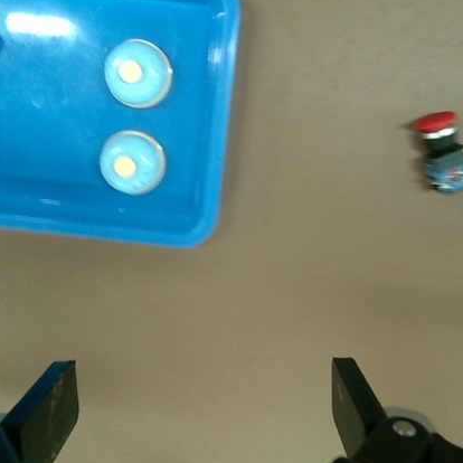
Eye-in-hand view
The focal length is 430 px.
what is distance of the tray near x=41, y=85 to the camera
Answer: about 44.0cm
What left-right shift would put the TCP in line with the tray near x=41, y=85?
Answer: 18.2cm to the left
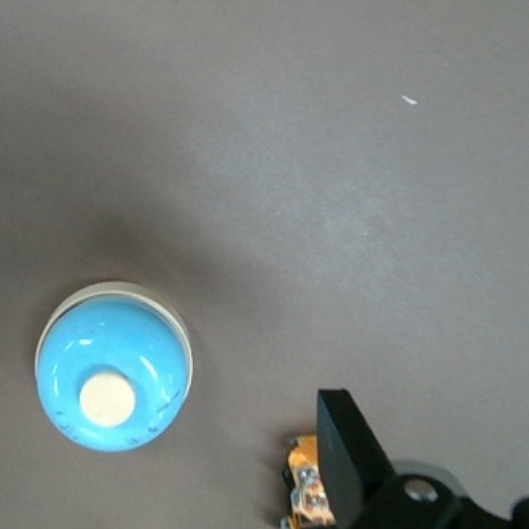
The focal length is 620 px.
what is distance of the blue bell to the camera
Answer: about 22.4cm
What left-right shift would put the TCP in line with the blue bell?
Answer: 1.2cm to the left
